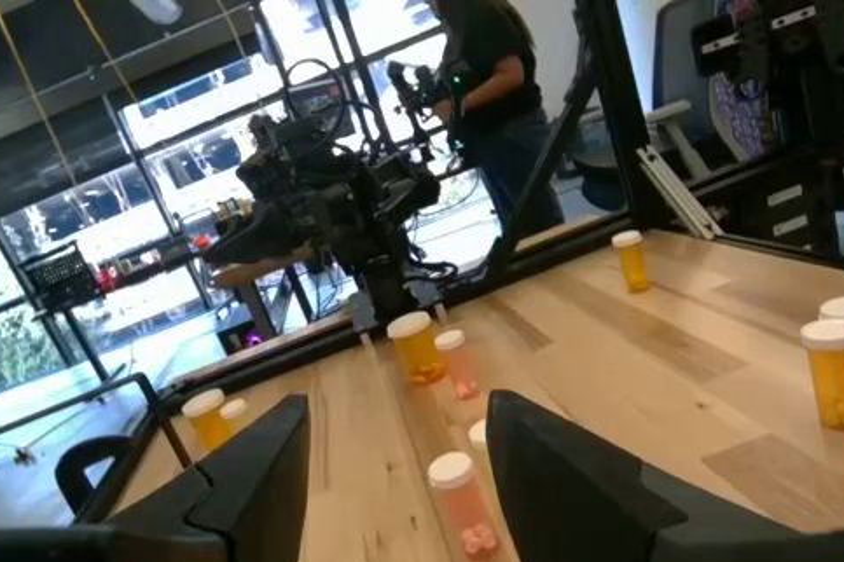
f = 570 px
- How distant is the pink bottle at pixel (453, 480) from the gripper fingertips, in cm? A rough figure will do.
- 23 cm
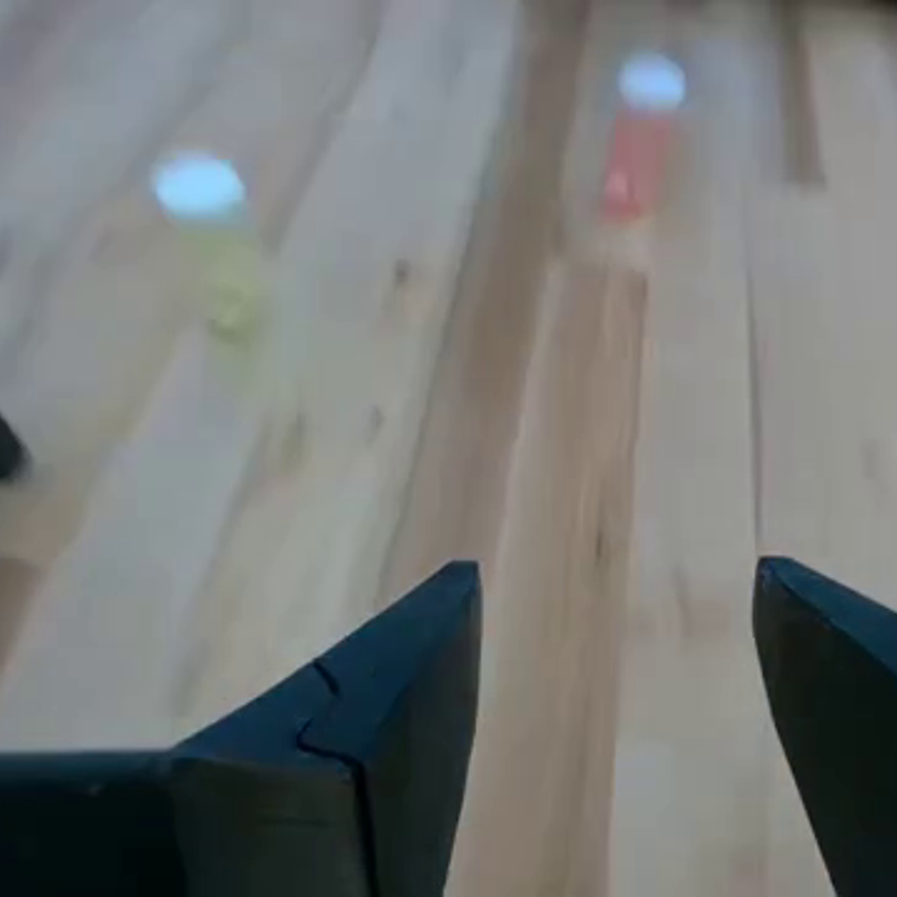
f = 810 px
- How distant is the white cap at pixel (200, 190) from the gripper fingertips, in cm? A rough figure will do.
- 22 cm
